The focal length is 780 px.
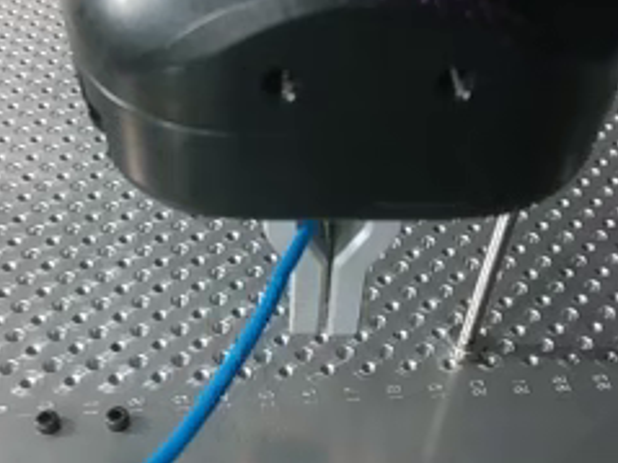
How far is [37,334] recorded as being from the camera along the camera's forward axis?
37.5 cm

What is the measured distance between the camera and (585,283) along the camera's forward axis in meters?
0.433

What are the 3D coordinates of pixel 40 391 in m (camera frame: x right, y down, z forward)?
(-0.123, 0.073, 0.349)

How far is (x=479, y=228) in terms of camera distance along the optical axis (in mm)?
461

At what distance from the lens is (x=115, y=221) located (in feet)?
1.460

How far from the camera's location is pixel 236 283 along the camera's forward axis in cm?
41.5

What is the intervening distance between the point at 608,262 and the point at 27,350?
0.314m

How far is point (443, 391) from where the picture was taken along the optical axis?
14.46 inches

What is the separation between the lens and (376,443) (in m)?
0.342

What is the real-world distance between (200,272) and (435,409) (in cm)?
14.3

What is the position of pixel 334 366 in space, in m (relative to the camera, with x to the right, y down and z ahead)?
(0.012, 0.064, 0.374)

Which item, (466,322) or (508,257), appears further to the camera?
(508,257)

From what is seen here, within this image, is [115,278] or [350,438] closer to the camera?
[350,438]

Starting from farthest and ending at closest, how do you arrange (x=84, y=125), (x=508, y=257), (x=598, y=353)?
1. (x=84, y=125)
2. (x=508, y=257)
3. (x=598, y=353)

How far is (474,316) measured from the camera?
37.2 centimetres

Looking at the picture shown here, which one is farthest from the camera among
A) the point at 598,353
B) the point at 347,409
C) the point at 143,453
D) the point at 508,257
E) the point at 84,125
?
the point at 84,125

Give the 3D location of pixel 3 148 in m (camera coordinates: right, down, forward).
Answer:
(-0.192, -0.052, 0.491)

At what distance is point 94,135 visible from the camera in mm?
508

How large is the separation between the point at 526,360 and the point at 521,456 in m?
0.060

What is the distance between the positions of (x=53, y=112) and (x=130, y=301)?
191 millimetres

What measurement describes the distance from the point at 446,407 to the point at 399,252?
0.352 feet

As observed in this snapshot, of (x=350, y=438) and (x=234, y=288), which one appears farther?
(x=234, y=288)

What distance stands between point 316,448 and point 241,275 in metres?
0.114
